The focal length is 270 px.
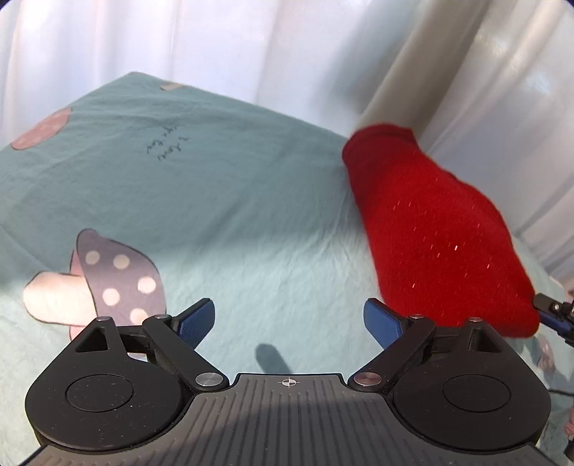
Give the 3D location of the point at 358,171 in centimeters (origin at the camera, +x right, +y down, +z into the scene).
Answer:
(8.3, -7.8, 31.1)

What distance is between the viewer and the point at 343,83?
41.7cm

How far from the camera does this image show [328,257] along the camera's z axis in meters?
0.268

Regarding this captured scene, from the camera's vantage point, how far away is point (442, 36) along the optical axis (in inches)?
11.36

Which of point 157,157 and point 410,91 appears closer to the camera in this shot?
point 157,157

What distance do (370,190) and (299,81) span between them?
11.37 inches

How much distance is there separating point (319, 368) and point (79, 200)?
29.0cm

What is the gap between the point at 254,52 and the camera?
1.313 feet

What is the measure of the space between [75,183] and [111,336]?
0.261 meters

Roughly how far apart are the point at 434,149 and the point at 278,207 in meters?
0.376

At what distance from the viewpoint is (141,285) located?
19.2 centimetres

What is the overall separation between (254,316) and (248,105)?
36.4cm

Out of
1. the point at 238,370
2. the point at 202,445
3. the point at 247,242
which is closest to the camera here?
the point at 202,445

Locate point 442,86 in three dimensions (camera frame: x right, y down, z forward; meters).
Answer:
(0.271, -0.266, 0.362)

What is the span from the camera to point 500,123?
0.356 m

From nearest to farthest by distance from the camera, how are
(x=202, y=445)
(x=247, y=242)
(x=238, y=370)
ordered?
(x=202, y=445) < (x=238, y=370) < (x=247, y=242)

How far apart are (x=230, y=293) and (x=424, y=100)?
1.479 ft

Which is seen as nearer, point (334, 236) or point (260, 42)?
point (334, 236)

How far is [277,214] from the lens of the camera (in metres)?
0.284

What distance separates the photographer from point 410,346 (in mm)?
72

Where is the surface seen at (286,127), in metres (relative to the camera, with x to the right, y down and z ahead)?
(-0.007, -0.173, 0.403)

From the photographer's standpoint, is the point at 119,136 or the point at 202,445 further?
the point at 119,136

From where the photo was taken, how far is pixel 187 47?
0.400 meters
